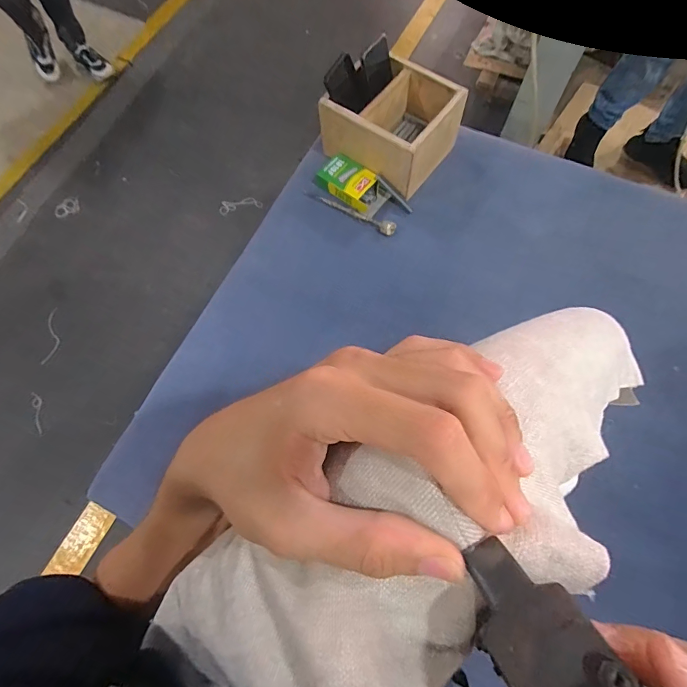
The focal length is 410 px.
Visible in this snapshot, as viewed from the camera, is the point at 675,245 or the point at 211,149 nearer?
the point at 675,245

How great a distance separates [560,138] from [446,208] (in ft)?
3.43

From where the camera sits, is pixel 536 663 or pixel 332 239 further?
pixel 332 239

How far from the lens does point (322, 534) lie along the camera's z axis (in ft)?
0.48

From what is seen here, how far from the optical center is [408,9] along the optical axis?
83.29 inches

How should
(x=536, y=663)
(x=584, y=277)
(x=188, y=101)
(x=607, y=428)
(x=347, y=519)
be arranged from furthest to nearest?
(x=188, y=101) → (x=584, y=277) → (x=607, y=428) → (x=347, y=519) → (x=536, y=663)

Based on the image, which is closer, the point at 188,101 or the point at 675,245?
the point at 675,245

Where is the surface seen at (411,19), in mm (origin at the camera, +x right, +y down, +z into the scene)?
(350, -1658, 2110)

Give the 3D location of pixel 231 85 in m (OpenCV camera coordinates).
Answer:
(-0.567, -1.301, 2.080)

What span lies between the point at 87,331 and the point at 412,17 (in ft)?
7.18

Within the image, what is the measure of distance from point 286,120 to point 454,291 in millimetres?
1666

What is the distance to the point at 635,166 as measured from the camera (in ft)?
4.78

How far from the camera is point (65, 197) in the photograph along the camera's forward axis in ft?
5.97

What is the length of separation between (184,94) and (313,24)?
2.405 ft

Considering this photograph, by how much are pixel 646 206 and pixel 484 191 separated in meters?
0.32

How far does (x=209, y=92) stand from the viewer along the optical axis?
6.772ft

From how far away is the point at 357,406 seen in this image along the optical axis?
0.457 ft

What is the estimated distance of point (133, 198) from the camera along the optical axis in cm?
176.4

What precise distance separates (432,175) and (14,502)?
181.3 centimetres

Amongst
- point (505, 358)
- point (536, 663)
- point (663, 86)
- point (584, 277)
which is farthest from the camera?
point (663, 86)

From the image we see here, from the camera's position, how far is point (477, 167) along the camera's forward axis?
881mm

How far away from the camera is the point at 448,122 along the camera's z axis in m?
0.79

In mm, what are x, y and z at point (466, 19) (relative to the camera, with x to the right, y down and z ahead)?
(627, -1654, 2105)
